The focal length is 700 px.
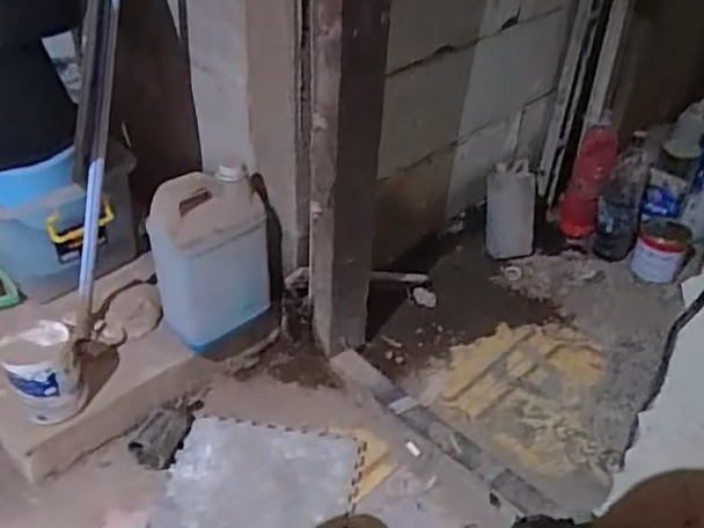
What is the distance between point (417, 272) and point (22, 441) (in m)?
0.795

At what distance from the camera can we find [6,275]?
130.0cm

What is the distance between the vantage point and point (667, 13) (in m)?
1.347

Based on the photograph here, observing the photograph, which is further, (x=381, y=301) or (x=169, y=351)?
(x=381, y=301)

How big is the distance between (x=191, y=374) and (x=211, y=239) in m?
0.279

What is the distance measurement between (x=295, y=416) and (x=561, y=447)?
462 millimetres

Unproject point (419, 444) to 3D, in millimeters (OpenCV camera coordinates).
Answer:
(116, 308, 1197)

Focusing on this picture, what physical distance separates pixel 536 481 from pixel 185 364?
62.5cm

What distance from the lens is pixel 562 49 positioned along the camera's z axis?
55.97 inches

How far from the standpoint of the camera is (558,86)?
4.917ft

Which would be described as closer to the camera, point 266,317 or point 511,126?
point 266,317

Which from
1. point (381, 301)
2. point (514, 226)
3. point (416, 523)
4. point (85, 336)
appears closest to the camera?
point (416, 523)

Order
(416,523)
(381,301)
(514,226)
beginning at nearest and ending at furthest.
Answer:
(416,523) → (381,301) → (514,226)

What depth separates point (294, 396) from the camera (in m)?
1.265

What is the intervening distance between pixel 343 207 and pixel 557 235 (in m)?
0.719

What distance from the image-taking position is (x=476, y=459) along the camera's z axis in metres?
1.133

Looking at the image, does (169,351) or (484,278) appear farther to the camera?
(484,278)

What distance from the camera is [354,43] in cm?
92.2

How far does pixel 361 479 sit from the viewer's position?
113.8 centimetres

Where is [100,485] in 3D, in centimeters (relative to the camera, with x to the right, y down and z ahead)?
(-39.8, 35.0, 110.5)

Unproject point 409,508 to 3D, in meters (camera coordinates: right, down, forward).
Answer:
(0.091, 0.388, 1.106)

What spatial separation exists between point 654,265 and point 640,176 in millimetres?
195

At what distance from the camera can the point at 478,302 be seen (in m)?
1.455
